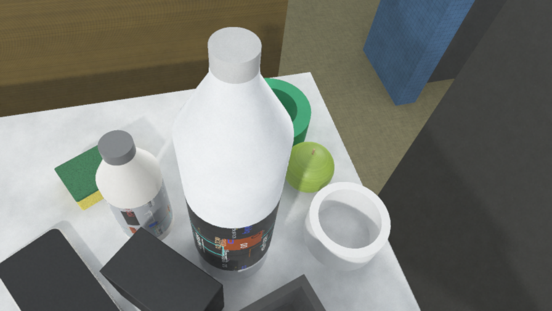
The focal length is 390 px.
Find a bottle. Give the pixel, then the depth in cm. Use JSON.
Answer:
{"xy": [133, 186], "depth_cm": 36.5}

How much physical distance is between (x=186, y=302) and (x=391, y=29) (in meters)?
1.513

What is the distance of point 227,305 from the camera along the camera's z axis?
0.437m

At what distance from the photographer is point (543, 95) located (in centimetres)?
63.5

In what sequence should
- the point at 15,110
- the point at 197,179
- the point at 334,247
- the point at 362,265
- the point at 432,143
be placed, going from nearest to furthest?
1. the point at 197,179
2. the point at 334,247
3. the point at 362,265
4. the point at 15,110
5. the point at 432,143

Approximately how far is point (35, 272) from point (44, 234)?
45 mm

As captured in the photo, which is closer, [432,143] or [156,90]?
[156,90]

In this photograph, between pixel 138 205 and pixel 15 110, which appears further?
pixel 15 110

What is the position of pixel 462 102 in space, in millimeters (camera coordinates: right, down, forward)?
(390, -110, 814)

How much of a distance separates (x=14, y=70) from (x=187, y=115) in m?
0.595

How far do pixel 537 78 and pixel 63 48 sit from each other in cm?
80.0

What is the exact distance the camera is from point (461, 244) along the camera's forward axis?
901mm

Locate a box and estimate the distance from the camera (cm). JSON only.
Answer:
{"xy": [161, 277], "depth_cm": 36.0}

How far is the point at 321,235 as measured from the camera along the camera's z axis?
44.3 centimetres

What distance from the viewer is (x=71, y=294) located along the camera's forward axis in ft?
1.379

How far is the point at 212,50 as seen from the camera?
0.703ft

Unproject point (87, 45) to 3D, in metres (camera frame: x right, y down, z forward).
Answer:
(-0.331, -0.193, 0.682)

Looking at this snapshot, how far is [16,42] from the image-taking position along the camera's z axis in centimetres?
64.0

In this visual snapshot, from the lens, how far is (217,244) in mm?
358
